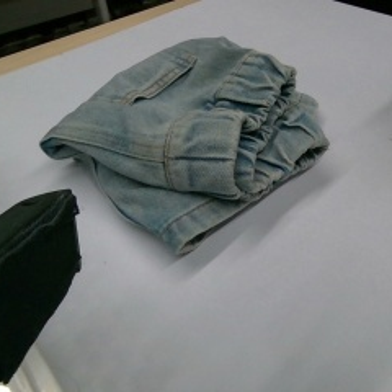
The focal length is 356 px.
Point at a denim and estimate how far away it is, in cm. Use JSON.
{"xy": [205, 137], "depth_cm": 21.8}
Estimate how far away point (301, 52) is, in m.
0.434
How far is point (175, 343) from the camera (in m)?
0.190
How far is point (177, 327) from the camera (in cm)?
19.7
